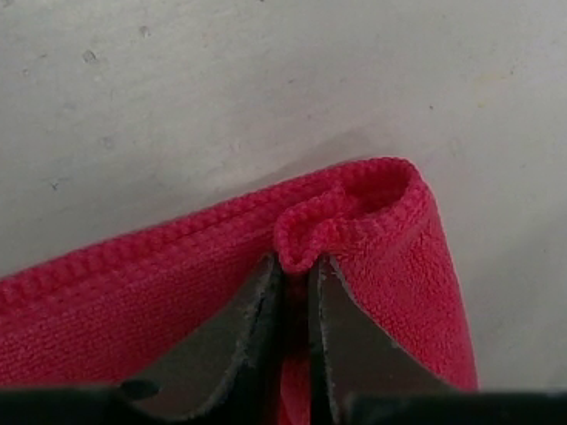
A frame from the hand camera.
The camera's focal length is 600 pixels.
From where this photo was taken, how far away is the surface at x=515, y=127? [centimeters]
19.7 cm
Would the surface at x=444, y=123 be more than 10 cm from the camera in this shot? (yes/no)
yes
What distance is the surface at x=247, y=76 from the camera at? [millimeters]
152 mm
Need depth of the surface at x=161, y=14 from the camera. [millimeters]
139 mm
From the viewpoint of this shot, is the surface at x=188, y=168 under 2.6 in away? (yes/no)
no
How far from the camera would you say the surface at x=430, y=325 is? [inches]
6.8 in
